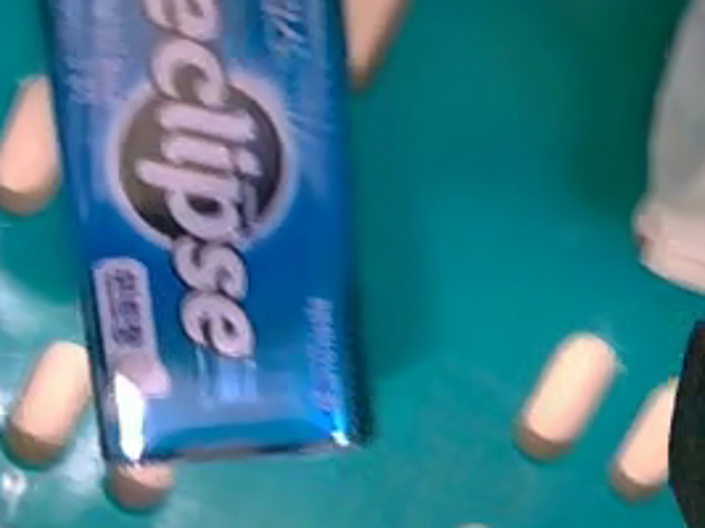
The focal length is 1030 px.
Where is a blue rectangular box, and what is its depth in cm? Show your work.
Pixel: (194, 17)
Edges: (67, 180), (345, 152)
Apparent span = sqrt((345 - 67)^2 + (180 - 152)^2) = 279 px
True span ≈ 3.7 cm
Distance from the camera = focal length * true span / apparent span = 1030 * 3.7 / 279 = 13.7 cm
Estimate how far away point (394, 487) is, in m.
0.172
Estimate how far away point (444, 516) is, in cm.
17.4
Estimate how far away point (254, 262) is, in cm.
13.9
